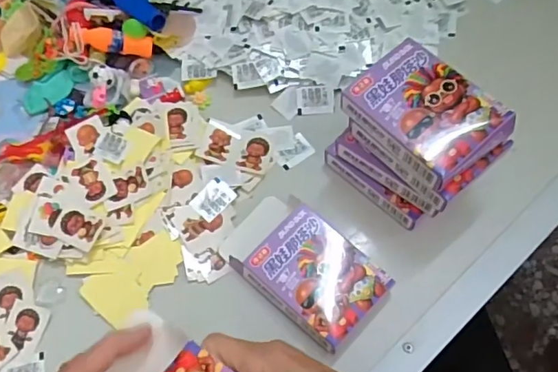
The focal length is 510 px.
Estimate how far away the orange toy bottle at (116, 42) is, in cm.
45.7
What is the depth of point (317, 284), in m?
0.364
